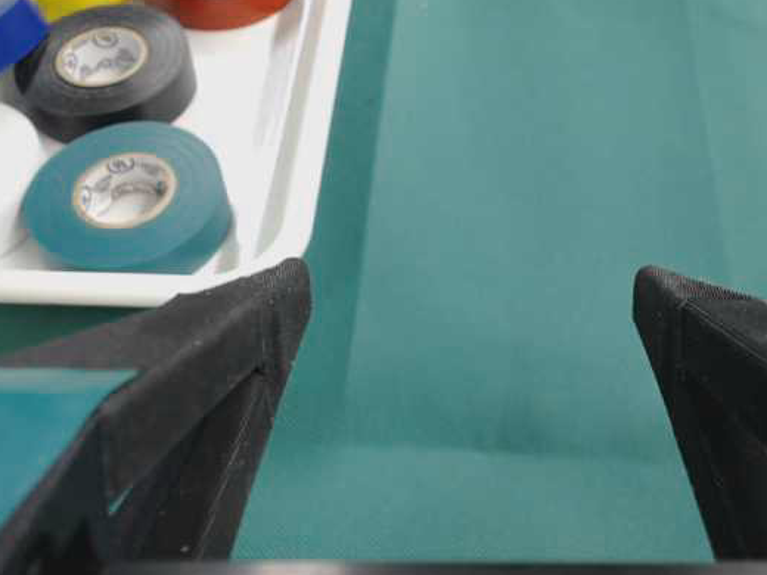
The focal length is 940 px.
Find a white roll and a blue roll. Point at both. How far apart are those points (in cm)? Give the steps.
White roll: pixel (18, 155), depth ≈ 36.1 cm
Blue roll: pixel (130, 199), depth ≈ 36.8 cm
Offset across the image ≈ 4.4 cm
Depth offset = 36.8 − 36.1 = 0.7 cm
Total distance = √(offset across the image² + depth offset²) = √(4.4² + 0.7²) = 4.5 cm
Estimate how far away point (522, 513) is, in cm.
28.9
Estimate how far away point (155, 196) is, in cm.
36.7
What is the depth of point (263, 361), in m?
0.14
